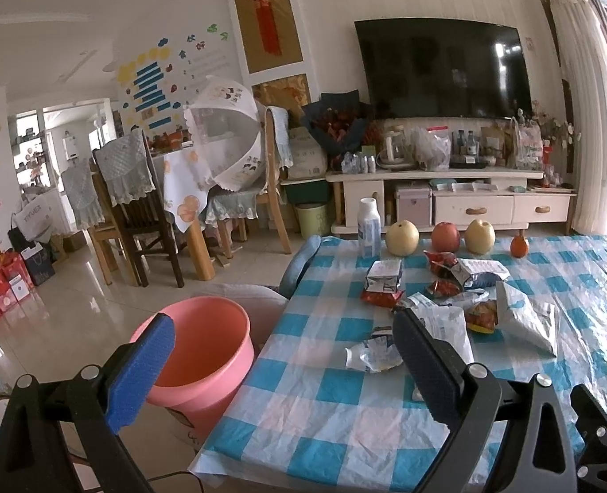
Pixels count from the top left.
- Estimate the camera's range to the floor tiles at (79, 299). [m] Number only.
= 1.50
- How far away does the pink plastic bucket at (208, 347) sit from the point where this was shot (m)? Number only.
= 0.47
- Give the depth of the point at (84, 222) relative to the camera. [m] Number only.
= 1.32
- What distance is there between the point at (293, 357) and the pink plastic bucket at (208, 347) (m)? Number only.
= 0.20
